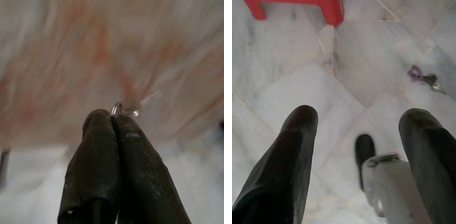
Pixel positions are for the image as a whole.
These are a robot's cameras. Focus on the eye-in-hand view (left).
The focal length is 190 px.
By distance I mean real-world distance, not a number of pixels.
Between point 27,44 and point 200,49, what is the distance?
0.875ft

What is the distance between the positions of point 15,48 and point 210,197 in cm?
95.3

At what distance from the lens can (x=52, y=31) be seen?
0.727 ft

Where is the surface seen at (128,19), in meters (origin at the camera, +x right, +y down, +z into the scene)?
(0.020, -0.116, 0.236)

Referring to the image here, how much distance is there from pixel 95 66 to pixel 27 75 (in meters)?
0.102

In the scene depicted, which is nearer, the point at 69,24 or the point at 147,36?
the point at 69,24

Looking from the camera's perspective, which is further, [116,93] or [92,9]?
[116,93]

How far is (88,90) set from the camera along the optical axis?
33.3 cm

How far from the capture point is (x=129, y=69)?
316 millimetres

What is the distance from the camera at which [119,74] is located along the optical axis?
31.8cm

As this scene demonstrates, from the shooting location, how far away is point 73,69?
0.284 m

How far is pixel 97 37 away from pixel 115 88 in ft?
0.395

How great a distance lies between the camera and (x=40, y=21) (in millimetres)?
208

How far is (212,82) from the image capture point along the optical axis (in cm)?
41.0

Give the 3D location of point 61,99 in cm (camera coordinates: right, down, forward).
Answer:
(-9.2, -2.3, 33.4)

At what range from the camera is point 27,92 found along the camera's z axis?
0.969ft

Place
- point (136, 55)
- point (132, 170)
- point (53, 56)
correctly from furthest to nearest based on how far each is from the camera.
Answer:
1. point (136, 55)
2. point (53, 56)
3. point (132, 170)
